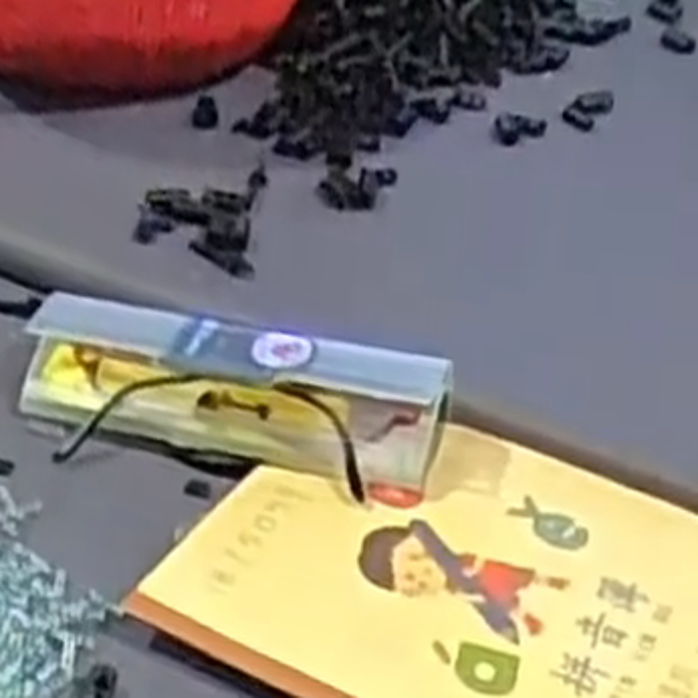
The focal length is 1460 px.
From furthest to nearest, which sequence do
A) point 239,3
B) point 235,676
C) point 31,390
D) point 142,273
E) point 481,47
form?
point 481,47, point 239,3, point 142,273, point 31,390, point 235,676

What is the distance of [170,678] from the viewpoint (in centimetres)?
44.8

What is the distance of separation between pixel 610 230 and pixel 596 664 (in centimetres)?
35.4

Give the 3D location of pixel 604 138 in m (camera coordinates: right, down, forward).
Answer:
(0.125, -0.104, 0.753)

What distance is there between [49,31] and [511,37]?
260mm

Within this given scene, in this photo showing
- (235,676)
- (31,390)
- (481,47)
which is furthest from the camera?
(481,47)

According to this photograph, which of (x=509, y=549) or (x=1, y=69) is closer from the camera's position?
(x=509, y=549)

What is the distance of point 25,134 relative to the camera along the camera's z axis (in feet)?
2.227

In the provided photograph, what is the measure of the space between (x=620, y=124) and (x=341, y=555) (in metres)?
0.361

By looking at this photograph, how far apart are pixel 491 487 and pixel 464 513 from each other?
1.9 cm

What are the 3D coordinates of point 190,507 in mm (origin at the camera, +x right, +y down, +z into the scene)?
(-56, 56, 517)

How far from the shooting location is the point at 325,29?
76.0 centimetres

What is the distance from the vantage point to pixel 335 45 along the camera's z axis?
2.476 feet

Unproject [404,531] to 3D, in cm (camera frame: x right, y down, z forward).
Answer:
(1.8, 6.1, 49.3)

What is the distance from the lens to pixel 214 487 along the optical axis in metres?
0.521

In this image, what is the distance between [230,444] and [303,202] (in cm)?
17.5

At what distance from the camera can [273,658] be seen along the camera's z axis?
0.442 meters

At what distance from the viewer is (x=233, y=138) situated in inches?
28.14

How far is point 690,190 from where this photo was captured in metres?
0.792

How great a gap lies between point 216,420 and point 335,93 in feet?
0.837

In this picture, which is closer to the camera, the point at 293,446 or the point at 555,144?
the point at 293,446

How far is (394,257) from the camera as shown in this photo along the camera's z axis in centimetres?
68.7

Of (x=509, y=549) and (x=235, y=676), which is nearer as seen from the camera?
(x=235, y=676)
